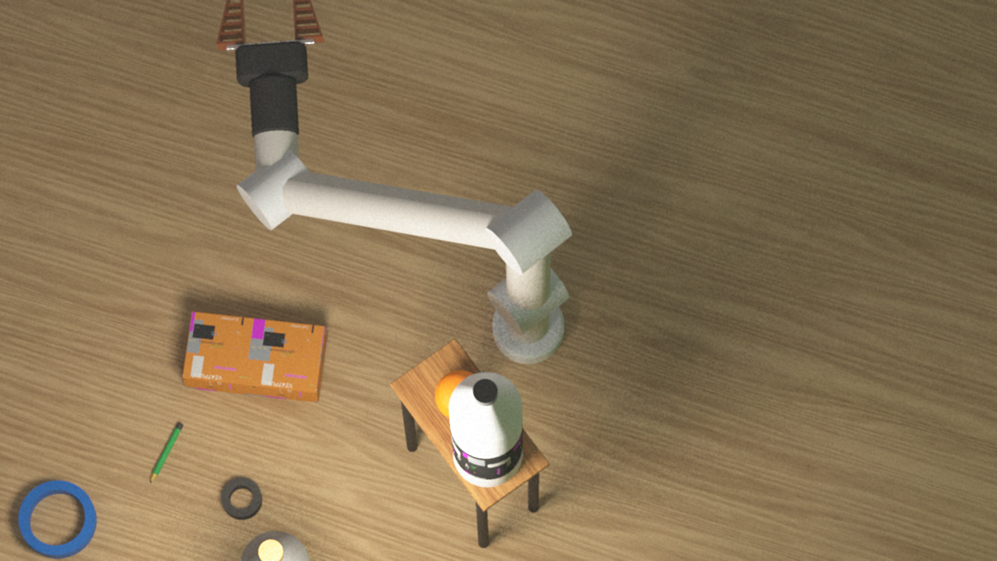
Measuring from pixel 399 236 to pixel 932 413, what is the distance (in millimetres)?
763

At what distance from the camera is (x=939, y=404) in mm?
4991

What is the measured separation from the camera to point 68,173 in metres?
5.093

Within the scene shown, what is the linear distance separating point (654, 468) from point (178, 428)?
643mm

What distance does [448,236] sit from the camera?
4.621m

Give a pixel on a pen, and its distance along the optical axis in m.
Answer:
[166,451], 4.973 m

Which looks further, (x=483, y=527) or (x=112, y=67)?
(x=112, y=67)

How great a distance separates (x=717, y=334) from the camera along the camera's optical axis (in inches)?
197.69

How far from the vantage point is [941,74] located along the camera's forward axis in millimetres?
5124

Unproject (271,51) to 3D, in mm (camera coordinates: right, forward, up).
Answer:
(-292, 4775, 295)

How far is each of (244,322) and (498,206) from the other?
529mm

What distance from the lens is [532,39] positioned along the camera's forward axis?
514.3cm

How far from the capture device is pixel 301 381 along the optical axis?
4.950m

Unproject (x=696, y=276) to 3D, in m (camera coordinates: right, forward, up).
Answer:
(0.269, 5.044, 0.005)

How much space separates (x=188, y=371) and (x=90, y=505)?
0.221 m

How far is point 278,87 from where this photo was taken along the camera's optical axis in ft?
15.621

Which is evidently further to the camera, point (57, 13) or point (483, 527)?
point (57, 13)

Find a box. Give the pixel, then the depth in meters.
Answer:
(255, 357), 4.960 meters
